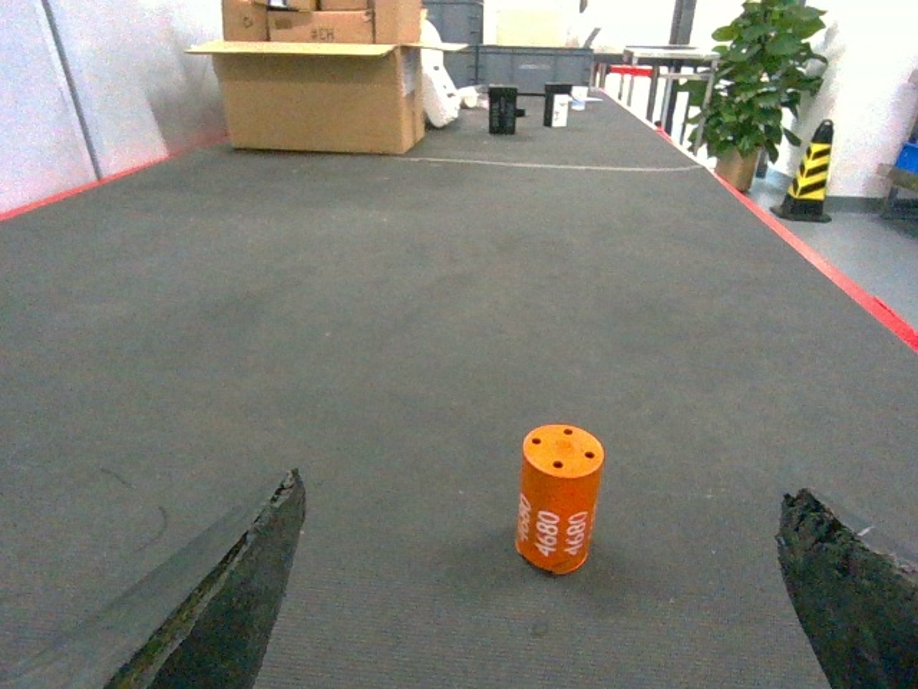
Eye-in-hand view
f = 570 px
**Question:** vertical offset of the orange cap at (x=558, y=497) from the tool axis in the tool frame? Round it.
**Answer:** Down: 0.15m.

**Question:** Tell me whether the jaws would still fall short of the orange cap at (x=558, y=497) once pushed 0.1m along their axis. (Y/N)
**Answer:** Y.

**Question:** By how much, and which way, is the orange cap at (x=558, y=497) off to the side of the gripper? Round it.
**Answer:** Right: 0.04m.

